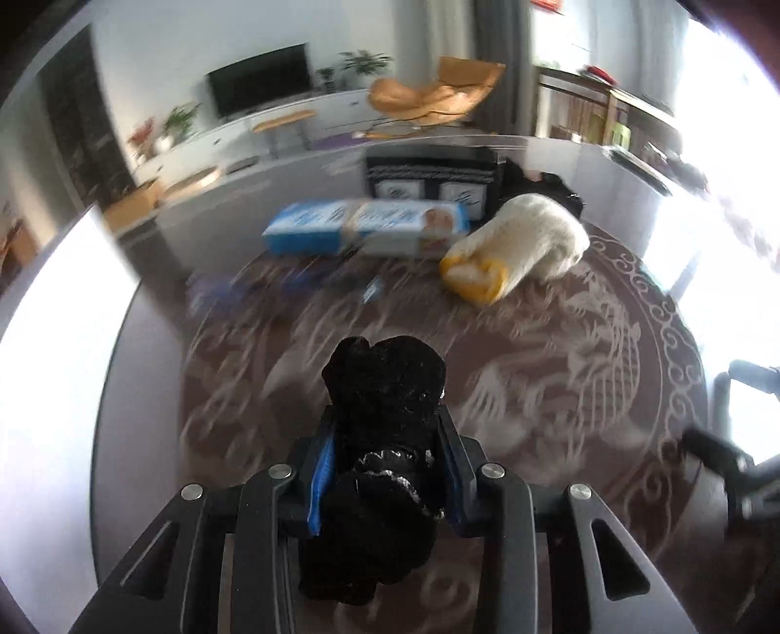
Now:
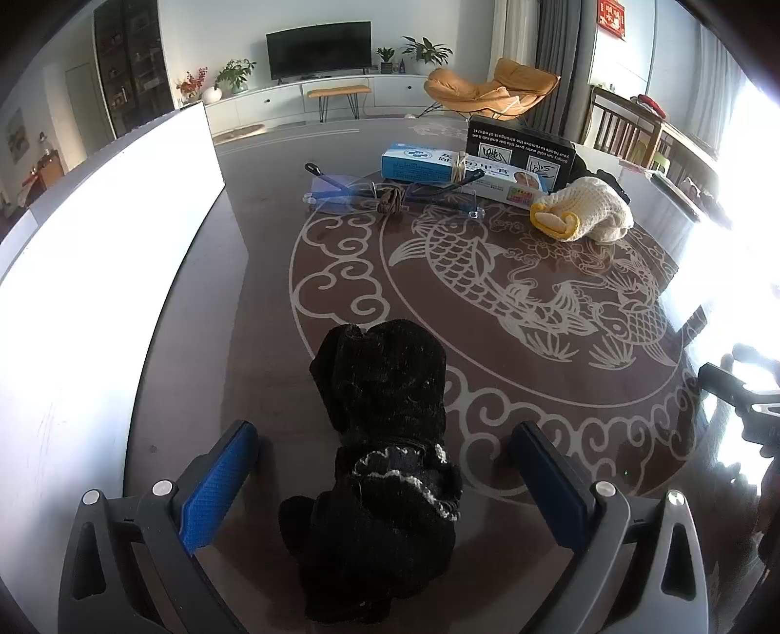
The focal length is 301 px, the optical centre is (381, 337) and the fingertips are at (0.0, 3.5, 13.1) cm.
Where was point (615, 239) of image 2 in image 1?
[567, 269]
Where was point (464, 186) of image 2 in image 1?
[363, 248]
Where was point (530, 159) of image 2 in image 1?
[444, 187]
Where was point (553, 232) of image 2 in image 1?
[472, 294]
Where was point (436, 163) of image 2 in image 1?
[322, 228]
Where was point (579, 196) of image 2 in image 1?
[506, 232]
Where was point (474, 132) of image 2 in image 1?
[370, 171]
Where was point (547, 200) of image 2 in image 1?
[462, 248]
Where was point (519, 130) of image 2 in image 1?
[424, 156]
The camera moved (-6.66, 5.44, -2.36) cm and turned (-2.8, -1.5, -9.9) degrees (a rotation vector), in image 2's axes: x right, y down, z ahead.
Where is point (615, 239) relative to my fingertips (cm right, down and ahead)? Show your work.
Match in image 1: (567, 269)
Lens distortion: too large to triangulate
Depth by eye ≈ 19.6 cm
Right of the camera ≈ 20.8 cm
Down from the camera ≈ -8.7 cm
Offset = (right, down, depth) - fingertips = (20.8, -8.7, 19.6) - (0.0, 3.5, 13.1) = (20.8, -12.2, 6.5) cm
Is that point where the fingertips would close? no
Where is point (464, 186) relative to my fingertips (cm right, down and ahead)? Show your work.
Match in image 1: (363, 248)
Lens distortion: too large to triangulate
Depth by eye ≈ 22.7 cm
Right of the camera ≈ 7.1 cm
Down from the camera ≈ -12.9 cm
Offset = (right, down, depth) - fingertips = (7.1, -12.9, 22.7) - (0.0, 3.5, 13.1) = (7.1, -16.4, 9.6) cm
Is that point where the fingertips would close? no
